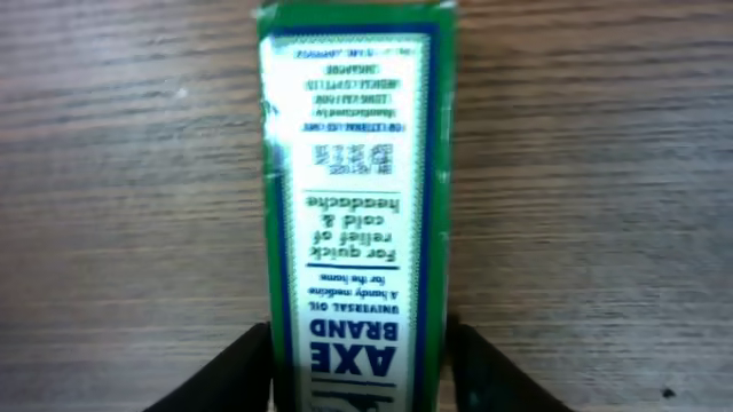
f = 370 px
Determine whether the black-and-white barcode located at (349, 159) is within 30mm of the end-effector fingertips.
No
